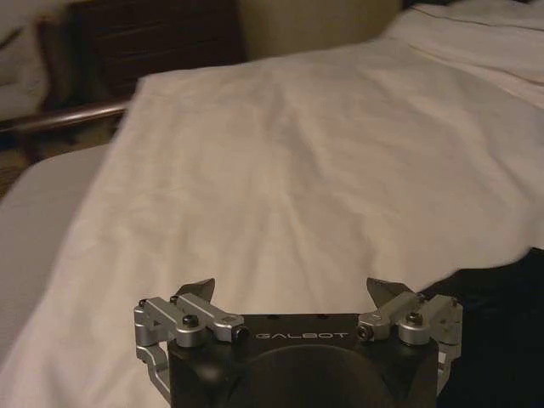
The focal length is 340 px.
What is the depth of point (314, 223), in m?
0.51
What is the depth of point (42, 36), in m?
2.08
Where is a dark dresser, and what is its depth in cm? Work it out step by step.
Location: (137, 38)
Edges: (90, 51), (239, 23)
Size in pixels = sqrt((239 - 90)^2 + (51 - 23)^2) = 152 px
Actual size ≈ 108.5 cm
Depth = focal length * actual size / size in pixels = 340 * 108.5 / 152 = 242.7 cm
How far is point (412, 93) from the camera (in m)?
0.83
